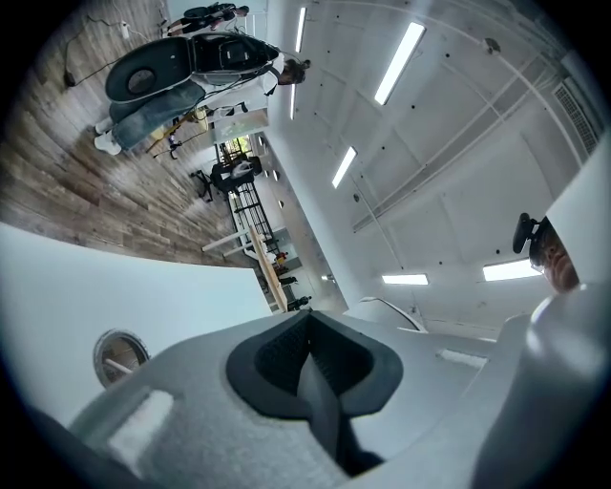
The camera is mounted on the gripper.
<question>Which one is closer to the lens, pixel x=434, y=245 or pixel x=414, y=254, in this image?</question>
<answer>pixel x=434, y=245</answer>
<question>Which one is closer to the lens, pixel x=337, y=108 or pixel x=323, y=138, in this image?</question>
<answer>pixel x=337, y=108</answer>
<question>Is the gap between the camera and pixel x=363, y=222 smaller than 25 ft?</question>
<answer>Yes</answer>
